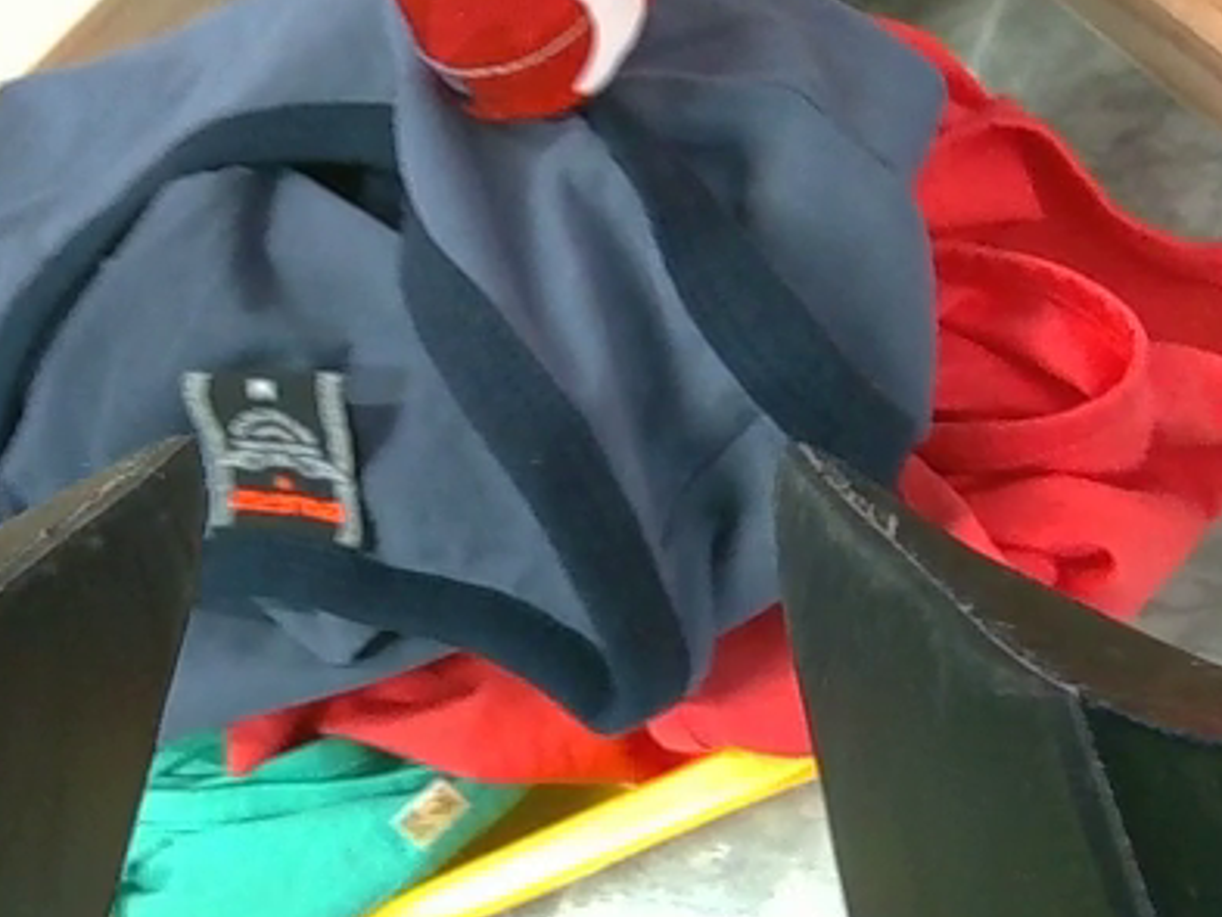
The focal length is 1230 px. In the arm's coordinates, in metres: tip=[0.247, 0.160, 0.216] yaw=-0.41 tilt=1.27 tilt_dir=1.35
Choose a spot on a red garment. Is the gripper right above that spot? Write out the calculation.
Red garment: at (1133, 368)
Spot straight below the gripper: (756, 567)
Gap right in the picture ≈ 0.062 m
Gap up in the picture ≈ 0.040 m
Picture right, in the arm's axes = (cos(yaw), sin(yaw)) = (cos(-0.41), sin(-0.41)) = (0.917, -0.399)
Picture up, in the arm's axes = (-sin(yaw), cos(yaw)) = (0.399, 0.917)
Move = gap right × picture right + gap up × picture up = 0.062 × (0.917, -0.399) + 0.040 × (0.399, 0.917) = (0.073, 0.012) m
Goal = tip + move = (0.247, 0.160) + (0.073, 0.012) = (0.320, 0.172) m
Length of the move = √(0.073² + 0.012²) = 0.074 m
Lined up (within 0.02 m)? 0.074 ≥ 0.02, so no
